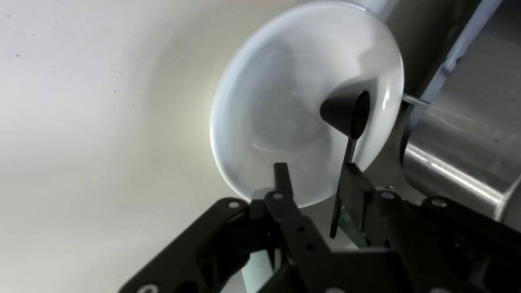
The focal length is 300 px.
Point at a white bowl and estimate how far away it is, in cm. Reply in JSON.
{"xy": [324, 47], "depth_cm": 19.7}
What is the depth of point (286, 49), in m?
0.189
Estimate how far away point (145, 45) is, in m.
0.162
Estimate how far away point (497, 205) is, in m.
0.162
